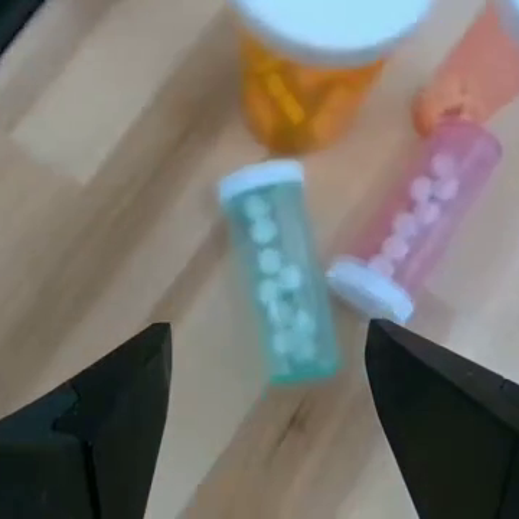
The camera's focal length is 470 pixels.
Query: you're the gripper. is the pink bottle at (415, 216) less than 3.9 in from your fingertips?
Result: Yes
